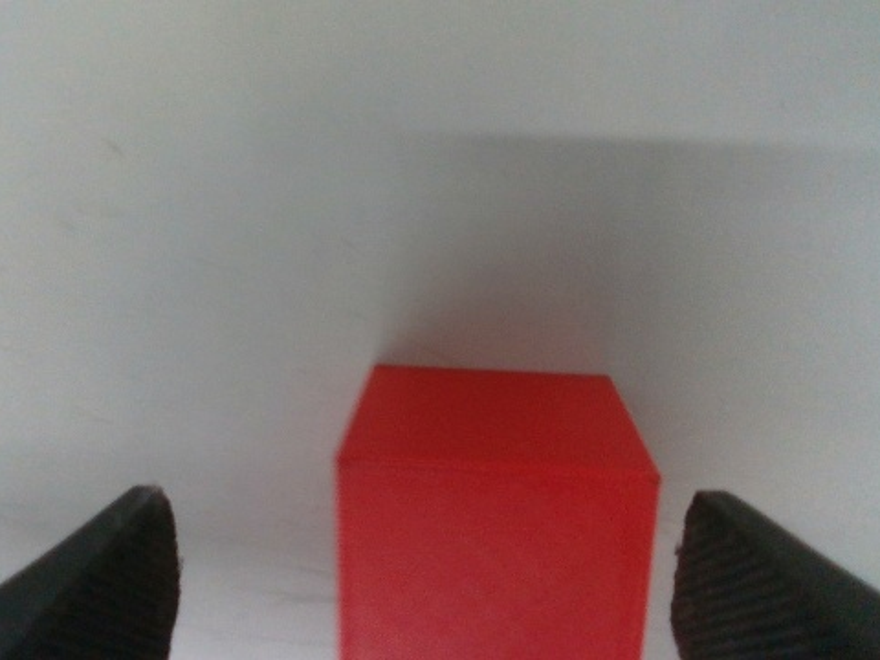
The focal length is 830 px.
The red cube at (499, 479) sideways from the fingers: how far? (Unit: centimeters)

right 1.3 centimeters

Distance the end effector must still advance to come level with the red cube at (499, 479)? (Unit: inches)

about 0.6 inches

